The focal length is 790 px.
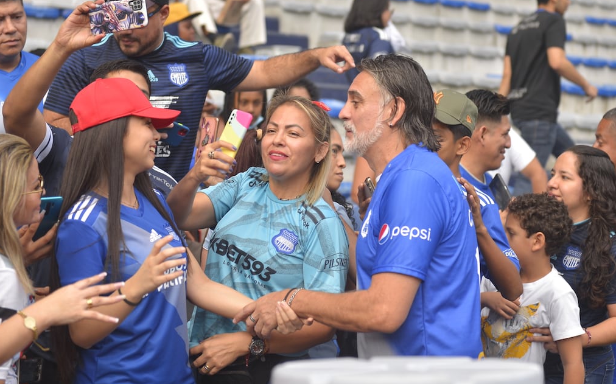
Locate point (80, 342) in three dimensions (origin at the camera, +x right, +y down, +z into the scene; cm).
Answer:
(-75, 49, 260)

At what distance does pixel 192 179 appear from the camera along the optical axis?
3.21 m

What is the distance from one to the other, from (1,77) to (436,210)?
238 centimetres

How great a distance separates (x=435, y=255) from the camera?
8.85ft

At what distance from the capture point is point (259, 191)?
344cm

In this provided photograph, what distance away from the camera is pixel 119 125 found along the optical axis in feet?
9.23

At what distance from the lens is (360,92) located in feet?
9.93

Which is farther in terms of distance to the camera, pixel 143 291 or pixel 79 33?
pixel 79 33

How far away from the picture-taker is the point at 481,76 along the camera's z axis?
1107cm

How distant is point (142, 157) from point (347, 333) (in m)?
1.68

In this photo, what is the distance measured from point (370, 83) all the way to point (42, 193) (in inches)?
49.9

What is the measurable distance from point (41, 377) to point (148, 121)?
1.10 m

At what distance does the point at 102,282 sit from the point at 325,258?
923 millimetres

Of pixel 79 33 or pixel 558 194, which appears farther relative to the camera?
pixel 558 194

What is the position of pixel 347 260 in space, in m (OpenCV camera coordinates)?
(0.16, 0.28, 3.23)

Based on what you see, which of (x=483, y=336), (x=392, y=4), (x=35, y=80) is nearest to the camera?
(x=35, y=80)

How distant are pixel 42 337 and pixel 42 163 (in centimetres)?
74

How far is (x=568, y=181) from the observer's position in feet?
13.5

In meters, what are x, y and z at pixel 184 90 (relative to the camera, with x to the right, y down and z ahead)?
(-0.63, -0.52, 4.05)

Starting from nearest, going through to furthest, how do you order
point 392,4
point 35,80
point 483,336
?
point 35,80 < point 483,336 < point 392,4

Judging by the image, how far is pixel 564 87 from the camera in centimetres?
1132

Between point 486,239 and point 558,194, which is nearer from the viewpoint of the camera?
point 486,239

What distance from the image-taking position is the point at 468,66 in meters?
11.6
